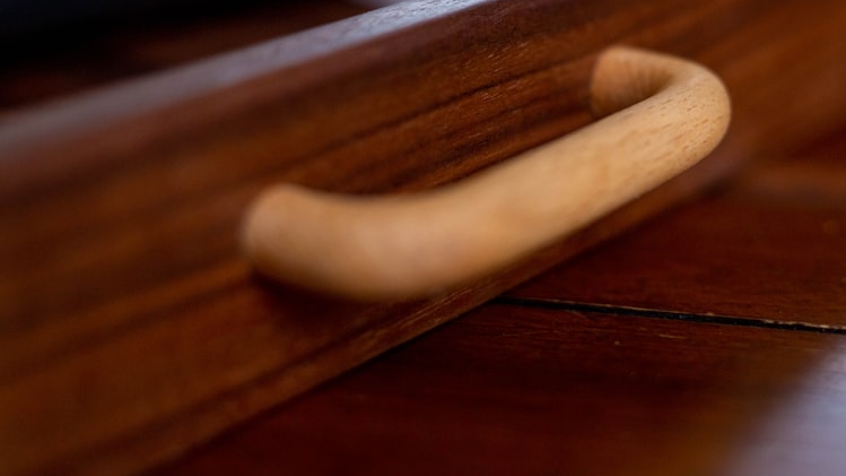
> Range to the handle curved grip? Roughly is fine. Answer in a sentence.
The handle curved grip has a depth from the camera of 33 centimeters.
